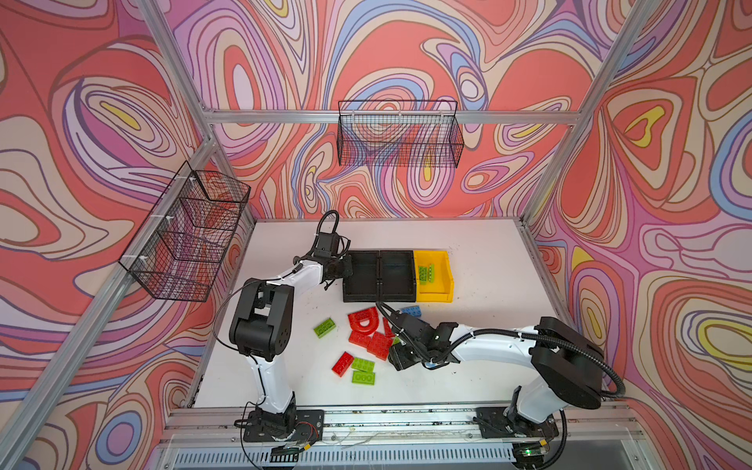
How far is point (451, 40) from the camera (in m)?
0.806
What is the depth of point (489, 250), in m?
1.143
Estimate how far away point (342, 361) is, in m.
0.840
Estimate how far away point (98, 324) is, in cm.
55.2
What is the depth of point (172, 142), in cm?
80.1
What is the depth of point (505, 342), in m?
0.514
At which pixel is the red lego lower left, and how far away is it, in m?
(346, 359), 0.840 m
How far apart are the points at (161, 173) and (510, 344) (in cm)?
91.7
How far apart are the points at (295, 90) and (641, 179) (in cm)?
98.7
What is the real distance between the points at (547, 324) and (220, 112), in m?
1.054
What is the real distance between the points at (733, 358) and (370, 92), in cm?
104.6
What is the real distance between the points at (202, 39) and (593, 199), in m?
1.221
